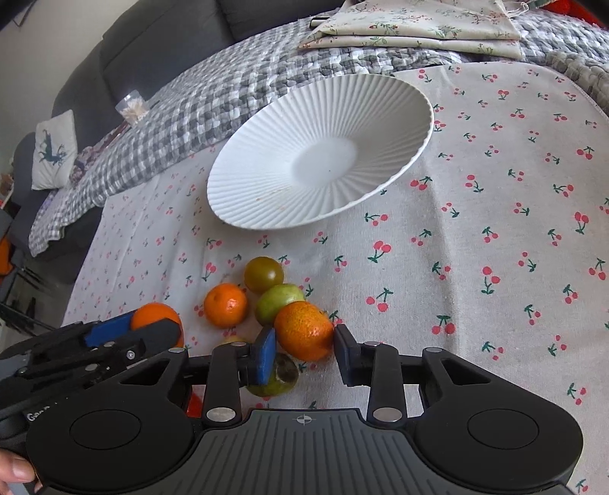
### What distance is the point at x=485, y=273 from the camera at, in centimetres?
15.0 centimetres

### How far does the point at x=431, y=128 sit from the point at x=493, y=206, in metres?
0.070 metres

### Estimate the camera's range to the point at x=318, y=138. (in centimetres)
27.8 centimetres

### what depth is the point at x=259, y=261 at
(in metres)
0.206 metres

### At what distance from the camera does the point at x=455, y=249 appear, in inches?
6.6 inches

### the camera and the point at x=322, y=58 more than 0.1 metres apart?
yes

